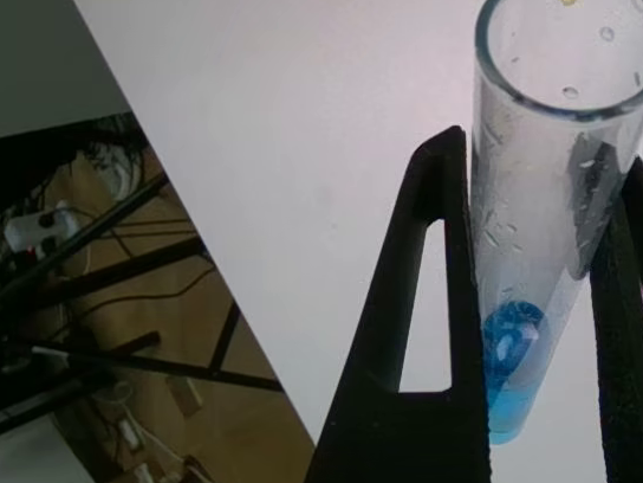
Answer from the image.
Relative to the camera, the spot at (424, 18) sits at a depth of 32.2 centimeters.
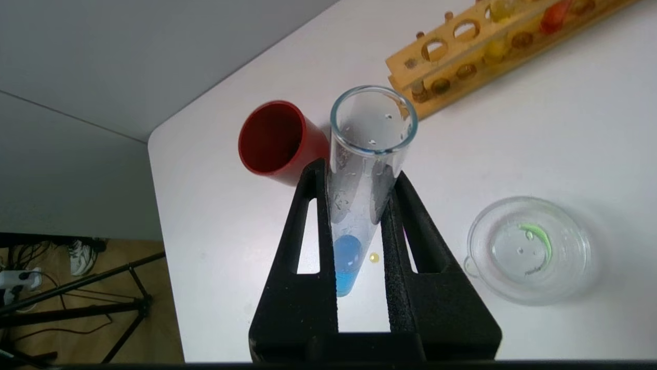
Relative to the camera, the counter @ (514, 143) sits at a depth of 33.9 centimeters.
